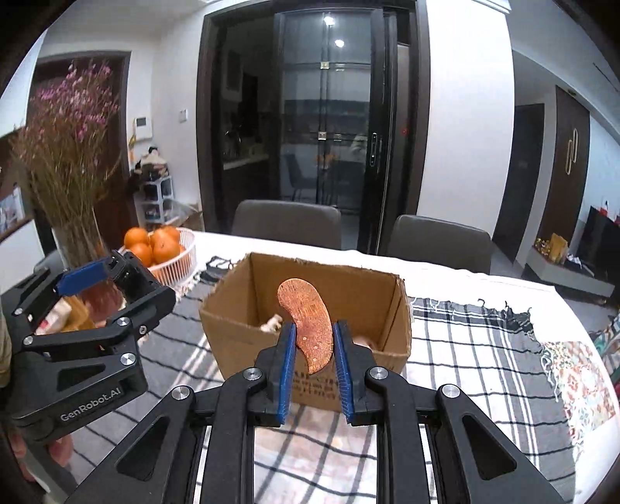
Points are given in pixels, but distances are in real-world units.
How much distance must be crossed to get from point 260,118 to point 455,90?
152.3cm

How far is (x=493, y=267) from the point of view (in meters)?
2.098

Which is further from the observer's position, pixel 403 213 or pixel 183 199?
pixel 183 199

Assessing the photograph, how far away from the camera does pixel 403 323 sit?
0.252m

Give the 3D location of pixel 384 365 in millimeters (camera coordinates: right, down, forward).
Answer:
(68, 94, 208)

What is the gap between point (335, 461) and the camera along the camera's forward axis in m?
0.222

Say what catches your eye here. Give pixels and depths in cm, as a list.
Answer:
- open cardboard box (233, 330): 23.8 cm

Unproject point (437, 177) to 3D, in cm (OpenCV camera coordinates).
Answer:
(73.7, -53.2, 121.6)

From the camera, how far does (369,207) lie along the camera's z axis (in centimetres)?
153.6

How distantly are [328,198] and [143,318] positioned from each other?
5.228 ft

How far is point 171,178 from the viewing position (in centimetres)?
161.4

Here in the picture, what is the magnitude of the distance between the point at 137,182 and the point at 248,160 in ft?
3.393

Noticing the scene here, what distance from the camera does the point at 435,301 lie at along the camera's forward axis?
50.3 cm

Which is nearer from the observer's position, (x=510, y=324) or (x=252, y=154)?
(x=510, y=324)

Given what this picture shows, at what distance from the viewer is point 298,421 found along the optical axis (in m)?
0.274

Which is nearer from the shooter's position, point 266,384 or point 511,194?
point 266,384

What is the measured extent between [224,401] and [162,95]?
221.8 centimetres

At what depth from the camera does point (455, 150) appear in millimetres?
1099
